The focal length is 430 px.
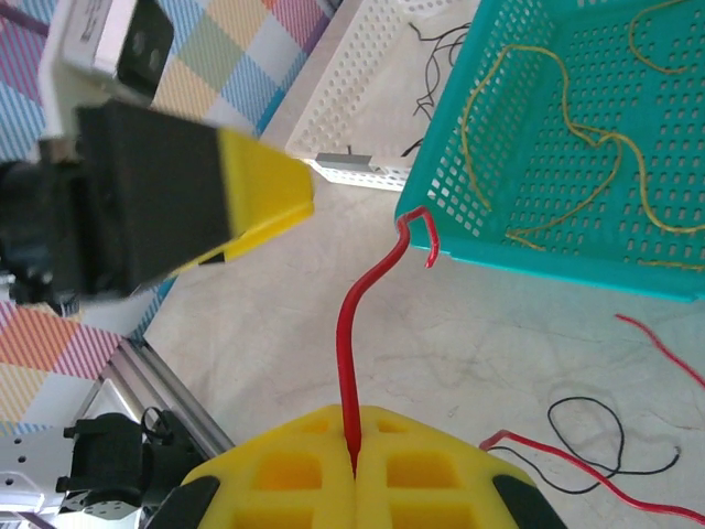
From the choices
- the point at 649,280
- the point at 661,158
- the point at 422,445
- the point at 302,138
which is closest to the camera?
the point at 422,445

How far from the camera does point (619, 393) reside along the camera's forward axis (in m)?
0.30

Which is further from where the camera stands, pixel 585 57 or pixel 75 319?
pixel 75 319

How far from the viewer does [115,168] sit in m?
0.13

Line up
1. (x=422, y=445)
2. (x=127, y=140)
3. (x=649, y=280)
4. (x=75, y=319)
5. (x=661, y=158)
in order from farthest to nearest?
(x=75, y=319), (x=661, y=158), (x=649, y=280), (x=127, y=140), (x=422, y=445)

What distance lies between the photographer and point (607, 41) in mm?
415

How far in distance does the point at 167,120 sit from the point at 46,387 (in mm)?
727

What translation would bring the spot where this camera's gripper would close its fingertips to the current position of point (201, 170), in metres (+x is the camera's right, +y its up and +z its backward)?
(-0.047, 0.065, -0.042)

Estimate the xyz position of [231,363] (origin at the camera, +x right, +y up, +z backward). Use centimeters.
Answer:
(-14.7, -12.4, -55.0)

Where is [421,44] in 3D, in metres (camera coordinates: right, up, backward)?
(0.100, 0.298, -0.580)

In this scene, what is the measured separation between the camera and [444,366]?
387mm

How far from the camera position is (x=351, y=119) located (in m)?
0.58

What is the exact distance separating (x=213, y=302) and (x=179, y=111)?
0.32 meters

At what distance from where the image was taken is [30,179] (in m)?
0.14

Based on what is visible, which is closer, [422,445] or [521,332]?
[422,445]

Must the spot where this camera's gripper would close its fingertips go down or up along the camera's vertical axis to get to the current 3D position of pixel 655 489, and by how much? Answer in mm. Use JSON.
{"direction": "down", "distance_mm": 107}

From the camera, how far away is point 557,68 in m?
0.43

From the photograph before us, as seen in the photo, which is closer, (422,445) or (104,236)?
(422,445)

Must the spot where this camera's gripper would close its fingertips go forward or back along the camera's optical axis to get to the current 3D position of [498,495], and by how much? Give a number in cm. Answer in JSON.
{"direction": "back", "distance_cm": 3.4}

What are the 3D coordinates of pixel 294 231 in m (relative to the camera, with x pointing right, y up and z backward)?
(-0.071, 0.046, -0.582)

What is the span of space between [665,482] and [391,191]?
359 mm

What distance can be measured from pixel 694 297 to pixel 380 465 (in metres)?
0.23

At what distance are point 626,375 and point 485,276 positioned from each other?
5.35 inches

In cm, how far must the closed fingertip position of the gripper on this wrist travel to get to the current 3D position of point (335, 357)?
37.4

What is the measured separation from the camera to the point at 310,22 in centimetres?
80.8

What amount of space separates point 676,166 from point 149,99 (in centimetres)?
37.6

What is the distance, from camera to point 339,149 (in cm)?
57.8
